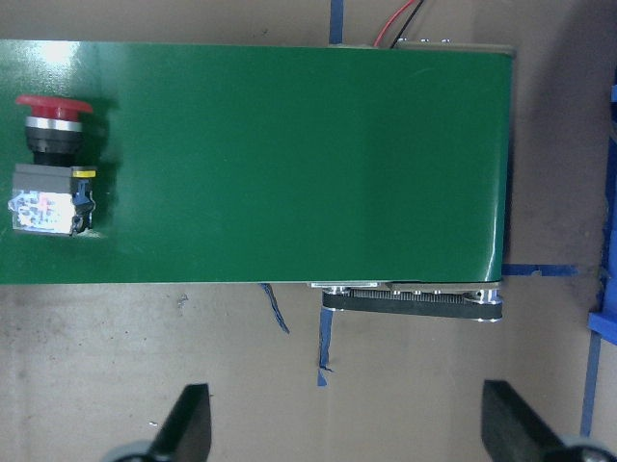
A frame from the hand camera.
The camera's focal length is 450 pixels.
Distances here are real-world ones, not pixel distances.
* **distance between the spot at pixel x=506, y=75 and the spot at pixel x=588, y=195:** 6.1 inches.
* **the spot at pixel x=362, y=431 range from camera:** 15.2 inches.
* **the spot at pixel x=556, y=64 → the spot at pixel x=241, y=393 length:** 14.8 inches.
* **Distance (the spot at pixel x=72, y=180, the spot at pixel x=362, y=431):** 11.8 inches.
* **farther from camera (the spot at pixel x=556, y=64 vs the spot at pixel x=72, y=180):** The spot at pixel x=556, y=64.
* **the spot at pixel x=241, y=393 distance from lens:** 14.8 inches.
